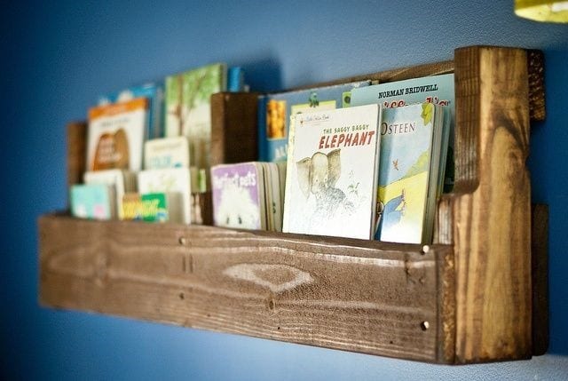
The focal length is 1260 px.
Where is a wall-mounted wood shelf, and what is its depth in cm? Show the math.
Location: (348, 273)
Endpoints: (43, 302), (543, 217)
Span in the image = √((543 - 43)² + (302 - 217)²) = 507 px
Real span ≈ 66.2 cm
Distance = focal length × real span / span in the image = 1260 × 66.2 / 507 = 164.5 cm
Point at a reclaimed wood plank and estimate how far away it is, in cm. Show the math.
Location: (252, 283)
Endpoints: (43, 258), (444, 305)
Span in the image = √((444 - 43)² + (305 - 258)²) = 404 px
Real span ≈ 58.8 cm
Distance = focal length × real span / span in the image = 1260 × 58.8 / 404 = 183.4 cm
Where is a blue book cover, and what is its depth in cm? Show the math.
Location: (407, 173)
Endpoints: (402, 241), (414, 104)
Span in the image = √((414 - 402)² + (241 - 104)²) = 138 px
Real span ≈ 18.0 cm
Distance = focal length × real span / span in the image = 1260 × 18.0 / 138 = 164.3 cm
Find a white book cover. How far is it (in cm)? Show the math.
Location: (332, 172)
Endpoints: (323, 234), (344, 108)
Span in the image = √((344 - 323)² + (234 - 108)²) = 128 px
Real span ≈ 17.6 cm
Distance = focal length × real span / span in the image = 1260 × 17.6 / 128 = 173.2 cm
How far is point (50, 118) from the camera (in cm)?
269.4
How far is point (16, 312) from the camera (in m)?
2.81
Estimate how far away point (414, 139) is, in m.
1.65
